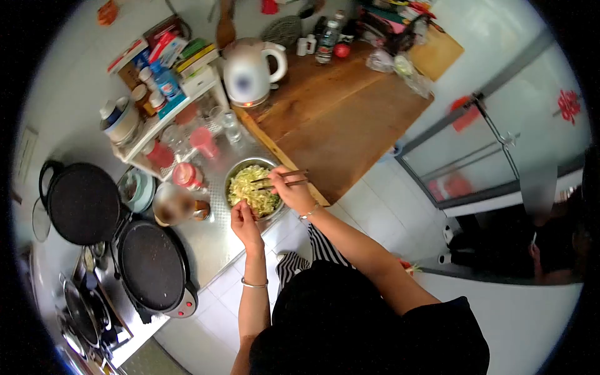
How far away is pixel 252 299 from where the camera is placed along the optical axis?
14.59 inches

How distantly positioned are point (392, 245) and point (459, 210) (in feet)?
2.528

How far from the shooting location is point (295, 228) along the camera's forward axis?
4.297 feet

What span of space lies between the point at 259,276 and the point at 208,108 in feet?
2.006

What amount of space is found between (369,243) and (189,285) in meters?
0.579

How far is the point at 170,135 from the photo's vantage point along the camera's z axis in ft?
1.805

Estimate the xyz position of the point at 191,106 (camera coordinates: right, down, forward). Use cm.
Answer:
(-42.6, -31.8, 57.0)

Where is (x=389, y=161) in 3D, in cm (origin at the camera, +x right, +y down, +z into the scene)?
(73.0, -26.9, 154.4)

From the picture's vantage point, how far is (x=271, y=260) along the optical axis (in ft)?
4.175

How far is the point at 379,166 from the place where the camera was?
59.65 inches

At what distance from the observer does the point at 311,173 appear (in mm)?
644

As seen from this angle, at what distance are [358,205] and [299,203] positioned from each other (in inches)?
47.37

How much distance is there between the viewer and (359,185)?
4.949 ft

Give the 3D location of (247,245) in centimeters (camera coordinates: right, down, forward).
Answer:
(-12.8, 11.7, 40.0)

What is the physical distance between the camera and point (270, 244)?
129.2cm

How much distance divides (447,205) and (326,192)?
1.483 m

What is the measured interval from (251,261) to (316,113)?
0.542 metres

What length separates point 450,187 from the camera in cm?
130.0
